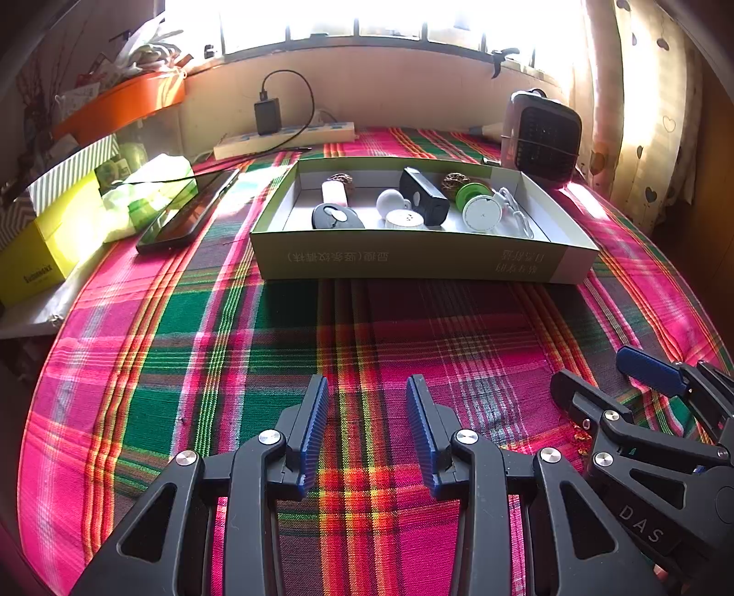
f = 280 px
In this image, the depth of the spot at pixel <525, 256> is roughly 15.8 cm.
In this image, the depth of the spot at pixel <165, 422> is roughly 10.9 cm.
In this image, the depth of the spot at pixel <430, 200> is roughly 20.2 cm.
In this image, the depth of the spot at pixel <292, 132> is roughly 39.8 cm.
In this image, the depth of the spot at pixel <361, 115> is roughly 48.7 cm.
